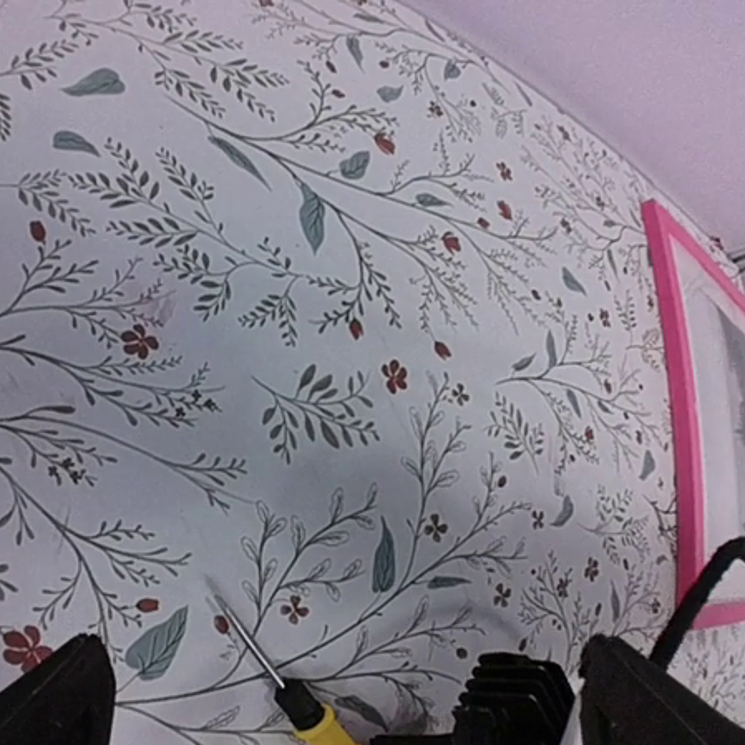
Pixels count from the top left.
Q: the move, not forward, that aims the claw at the screwdriver?
A: left 1.1 cm, down 12.1 cm
Q: How far ahead of the fingertips, in the direction they point, is the screwdriver?
A: 6.1 cm
